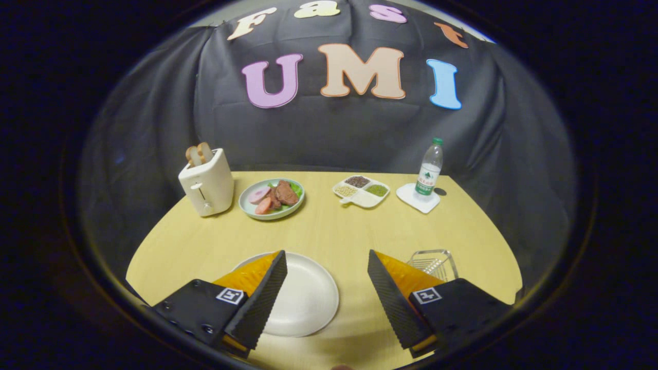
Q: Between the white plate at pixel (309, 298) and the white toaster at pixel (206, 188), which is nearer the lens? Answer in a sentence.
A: The white plate is nearer.
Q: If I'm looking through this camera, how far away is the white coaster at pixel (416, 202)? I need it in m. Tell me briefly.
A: Around 0.480 metres.
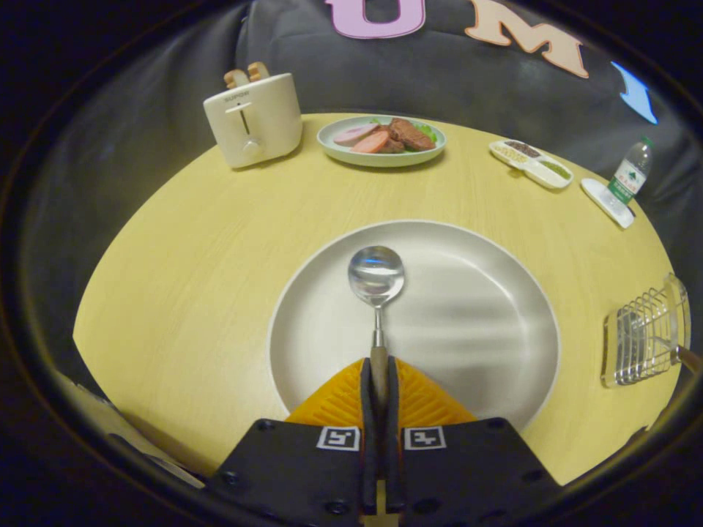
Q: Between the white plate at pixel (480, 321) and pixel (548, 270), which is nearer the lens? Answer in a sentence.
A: The white plate at pixel (480, 321) is nearer.
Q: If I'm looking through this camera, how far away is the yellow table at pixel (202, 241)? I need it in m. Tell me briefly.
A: Around 0.270 metres.
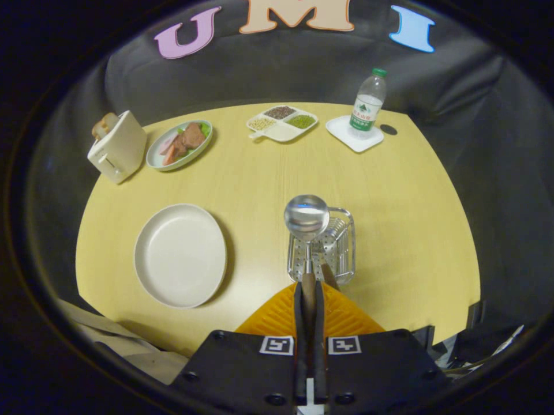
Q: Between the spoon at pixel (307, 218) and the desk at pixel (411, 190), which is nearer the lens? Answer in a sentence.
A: The spoon is nearer.
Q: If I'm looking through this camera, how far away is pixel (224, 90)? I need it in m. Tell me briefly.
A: Around 0.558 metres.
